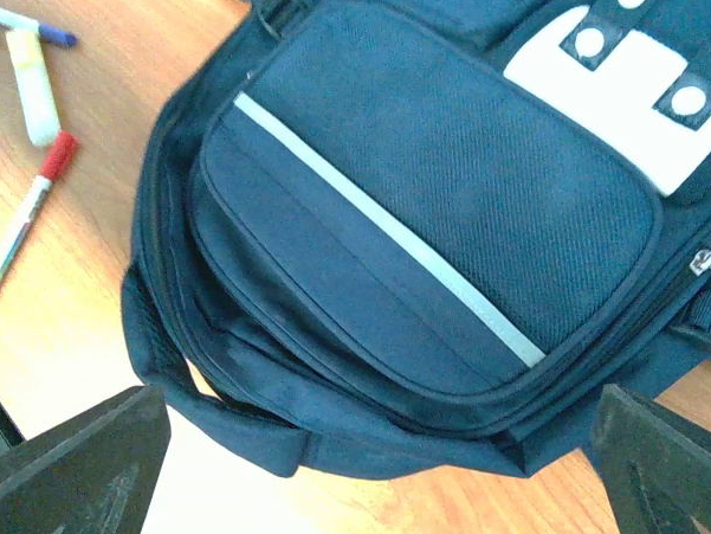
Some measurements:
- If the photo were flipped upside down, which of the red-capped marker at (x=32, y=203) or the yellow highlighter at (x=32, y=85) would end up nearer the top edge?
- the red-capped marker
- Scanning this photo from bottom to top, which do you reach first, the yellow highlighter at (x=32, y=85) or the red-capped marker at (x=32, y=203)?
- the red-capped marker
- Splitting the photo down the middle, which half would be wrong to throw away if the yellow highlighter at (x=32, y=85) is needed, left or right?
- left
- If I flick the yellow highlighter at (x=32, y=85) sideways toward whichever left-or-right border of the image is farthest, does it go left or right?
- right
